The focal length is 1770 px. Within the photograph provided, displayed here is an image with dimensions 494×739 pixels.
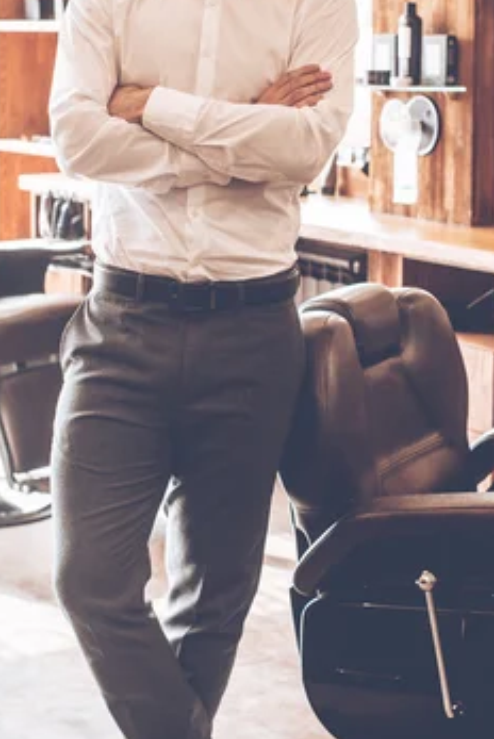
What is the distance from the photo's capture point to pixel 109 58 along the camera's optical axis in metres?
2.84

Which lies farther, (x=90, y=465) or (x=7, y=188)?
(x=7, y=188)

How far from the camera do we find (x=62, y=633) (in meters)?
4.20

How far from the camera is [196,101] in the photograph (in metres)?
2.75

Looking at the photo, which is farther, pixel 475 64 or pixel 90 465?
pixel 475 64

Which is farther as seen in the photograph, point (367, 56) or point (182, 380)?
point (367, 56)

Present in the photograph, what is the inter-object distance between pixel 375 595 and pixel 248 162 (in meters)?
0.71

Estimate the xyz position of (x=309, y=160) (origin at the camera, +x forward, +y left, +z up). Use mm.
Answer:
(2795, -100, 332)

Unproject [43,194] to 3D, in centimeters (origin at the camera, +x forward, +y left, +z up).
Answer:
(660, 76, 65)

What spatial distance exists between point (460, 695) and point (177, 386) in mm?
643

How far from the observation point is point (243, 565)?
2906 mm

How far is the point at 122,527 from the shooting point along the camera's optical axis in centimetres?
277

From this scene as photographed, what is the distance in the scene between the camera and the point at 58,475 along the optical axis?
280 centimetres

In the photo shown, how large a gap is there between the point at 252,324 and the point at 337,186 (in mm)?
3260

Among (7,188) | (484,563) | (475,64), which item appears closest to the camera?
(484,563)

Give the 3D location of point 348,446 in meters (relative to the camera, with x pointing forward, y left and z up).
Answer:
(2.83, -0.16, -0.12)

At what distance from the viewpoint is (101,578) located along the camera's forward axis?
2735 millimetres

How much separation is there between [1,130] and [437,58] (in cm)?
269

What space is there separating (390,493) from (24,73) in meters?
4.68

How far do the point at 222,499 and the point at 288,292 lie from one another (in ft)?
1.15

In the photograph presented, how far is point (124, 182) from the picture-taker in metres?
2.78

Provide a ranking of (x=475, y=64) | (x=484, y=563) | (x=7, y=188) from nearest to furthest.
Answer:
1. (x=484, y=563)
2. (x=475, y=64)
3. (x=7, y=188)

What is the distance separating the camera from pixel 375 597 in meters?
2.79
